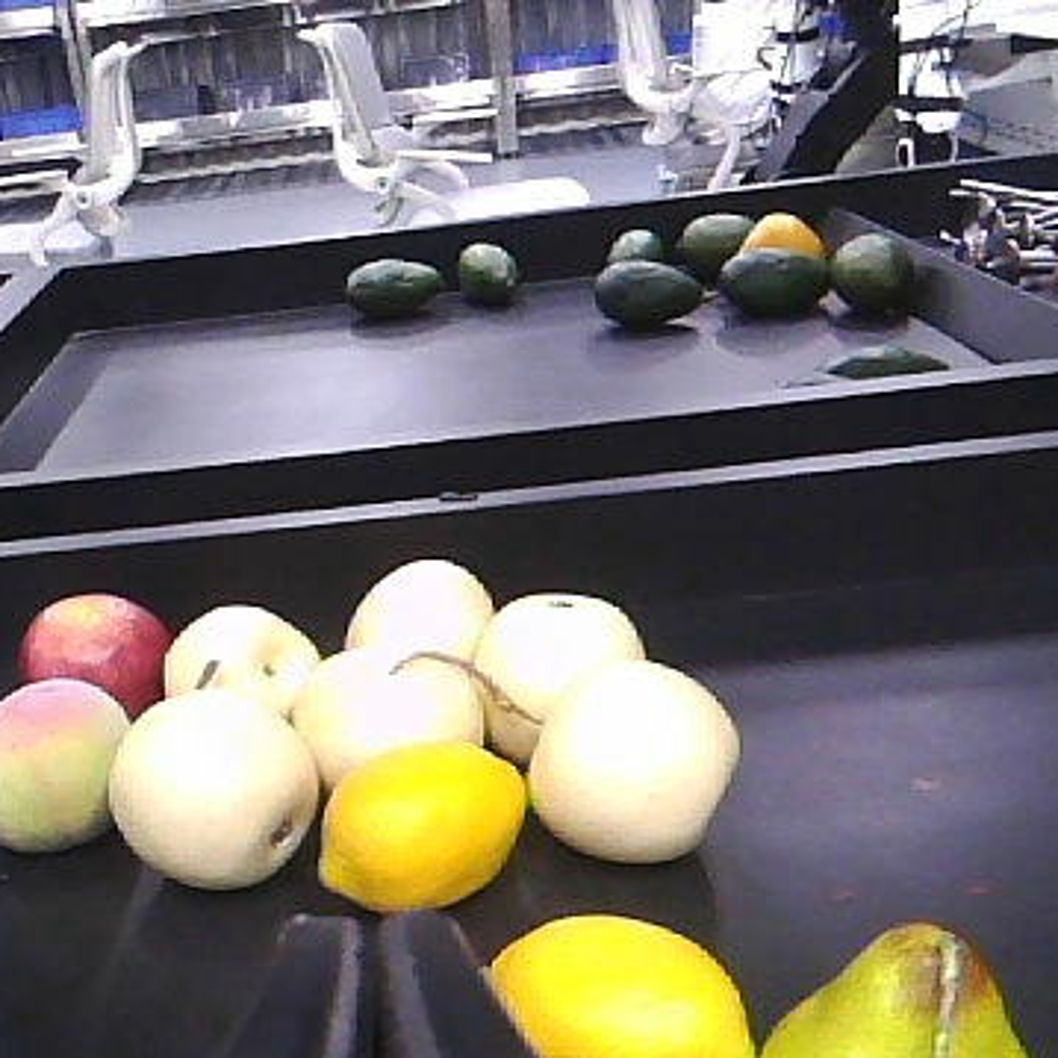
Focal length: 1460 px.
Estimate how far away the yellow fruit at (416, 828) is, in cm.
58.3
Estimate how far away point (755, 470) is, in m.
0.793
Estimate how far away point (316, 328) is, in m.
1.479
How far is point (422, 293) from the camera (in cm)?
147.9
